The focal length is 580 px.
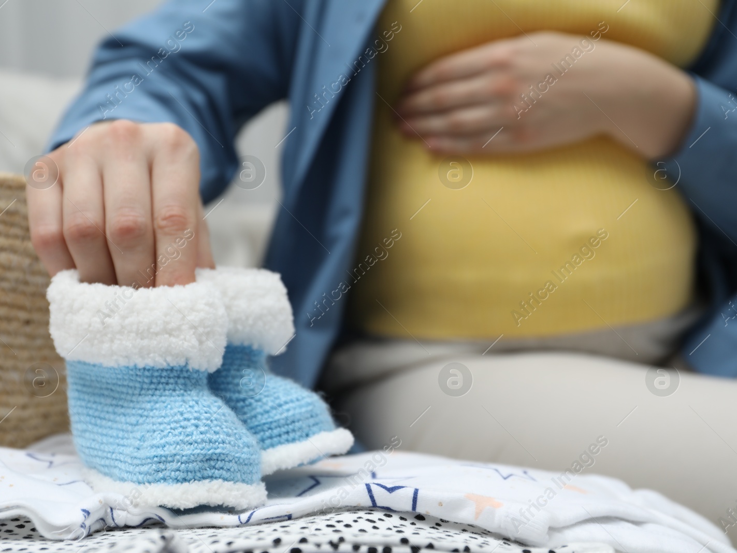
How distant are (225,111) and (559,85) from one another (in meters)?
0.36

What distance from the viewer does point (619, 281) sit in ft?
2.00

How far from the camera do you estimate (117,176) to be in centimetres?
38

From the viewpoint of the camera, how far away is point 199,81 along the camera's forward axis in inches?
24.4

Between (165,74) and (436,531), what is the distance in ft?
1.69

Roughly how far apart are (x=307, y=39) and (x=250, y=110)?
12 cm

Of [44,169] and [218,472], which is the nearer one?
[218,472]

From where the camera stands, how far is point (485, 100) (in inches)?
24.2

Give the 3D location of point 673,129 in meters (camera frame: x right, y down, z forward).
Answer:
(0.33, -0.16, 0.65)

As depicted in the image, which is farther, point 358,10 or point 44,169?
point 358,10

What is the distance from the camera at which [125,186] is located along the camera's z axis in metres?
0.37

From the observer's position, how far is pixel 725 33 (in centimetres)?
69

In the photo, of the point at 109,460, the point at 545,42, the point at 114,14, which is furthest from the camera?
the point at 114,14

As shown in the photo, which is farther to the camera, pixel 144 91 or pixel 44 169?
pixel 144 91

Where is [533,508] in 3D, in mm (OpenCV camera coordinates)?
(86, 121, 308)

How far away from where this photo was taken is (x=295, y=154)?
26.0 inches

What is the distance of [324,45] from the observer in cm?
63

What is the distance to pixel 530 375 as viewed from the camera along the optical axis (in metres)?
0.58

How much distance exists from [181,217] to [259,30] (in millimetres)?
381

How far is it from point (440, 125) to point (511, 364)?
0.86 feet

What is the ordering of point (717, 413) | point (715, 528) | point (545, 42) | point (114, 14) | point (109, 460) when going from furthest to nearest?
1. point (114, 14)
2. point (545, 42)
3. point (717, 413)
4. point (715, 528)
5. point (109, 460)

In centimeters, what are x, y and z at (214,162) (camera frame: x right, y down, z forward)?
(-16, -12, 61)
